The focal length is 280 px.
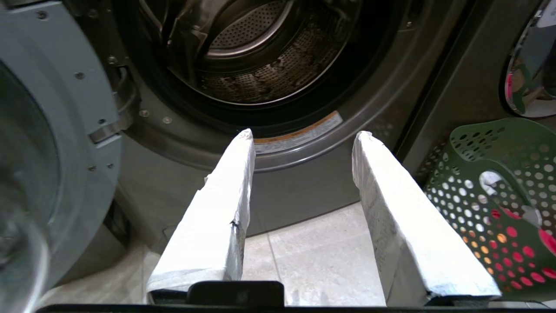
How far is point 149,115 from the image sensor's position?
44.9cm

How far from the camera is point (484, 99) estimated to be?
0.606 meters

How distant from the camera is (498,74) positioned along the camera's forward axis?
21.88 inches

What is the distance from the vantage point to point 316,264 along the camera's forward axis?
73.9cm

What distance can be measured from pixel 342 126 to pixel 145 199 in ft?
1.375

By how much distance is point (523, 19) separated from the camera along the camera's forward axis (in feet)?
1.550

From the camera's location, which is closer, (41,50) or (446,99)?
(41,50)

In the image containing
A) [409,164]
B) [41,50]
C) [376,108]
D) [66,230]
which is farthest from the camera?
[409,164]

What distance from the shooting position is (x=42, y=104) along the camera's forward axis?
0.943ft

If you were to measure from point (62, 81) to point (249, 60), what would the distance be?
67.8cm

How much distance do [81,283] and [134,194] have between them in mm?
363

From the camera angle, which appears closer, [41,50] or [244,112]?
[41,50]

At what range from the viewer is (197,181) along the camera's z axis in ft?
1.793

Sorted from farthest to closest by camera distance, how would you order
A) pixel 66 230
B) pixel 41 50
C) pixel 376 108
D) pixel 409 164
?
pixel 409 164
pixel 376 108
pixel 66 230
pixel 41 50

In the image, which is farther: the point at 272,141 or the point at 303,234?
the point at 303,234

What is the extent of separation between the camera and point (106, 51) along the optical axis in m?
0.353

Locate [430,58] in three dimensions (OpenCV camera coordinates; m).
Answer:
(0.278, -0.177, 0.501)

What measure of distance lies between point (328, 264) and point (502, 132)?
0.552m

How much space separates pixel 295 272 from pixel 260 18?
2.445 ft

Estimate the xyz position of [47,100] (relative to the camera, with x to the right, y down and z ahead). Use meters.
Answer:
(-0.227, -0.058, 0.288)

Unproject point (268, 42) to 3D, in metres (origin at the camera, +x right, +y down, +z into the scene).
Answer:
(-0.018, -0.370, 0.911)

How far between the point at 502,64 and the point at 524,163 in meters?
0.316

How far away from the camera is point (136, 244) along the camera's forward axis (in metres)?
0.773
